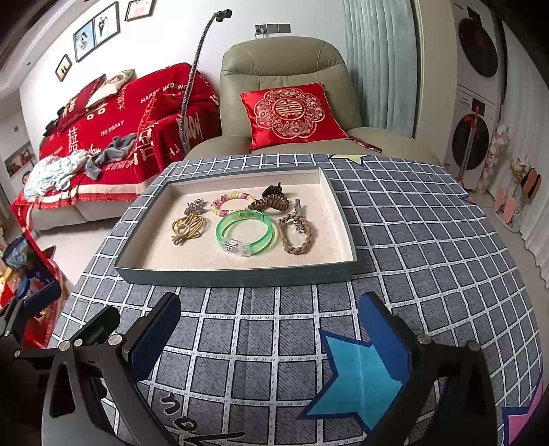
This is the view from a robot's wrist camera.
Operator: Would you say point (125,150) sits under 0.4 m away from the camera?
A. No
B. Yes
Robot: A. No
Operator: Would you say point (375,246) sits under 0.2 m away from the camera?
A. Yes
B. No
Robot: B. No
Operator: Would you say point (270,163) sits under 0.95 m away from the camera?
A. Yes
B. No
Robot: A. Yes
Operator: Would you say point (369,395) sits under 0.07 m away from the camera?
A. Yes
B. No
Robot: B. No
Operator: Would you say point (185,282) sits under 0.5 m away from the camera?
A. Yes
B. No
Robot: A. Yes
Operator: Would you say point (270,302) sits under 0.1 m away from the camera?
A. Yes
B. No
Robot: B. No
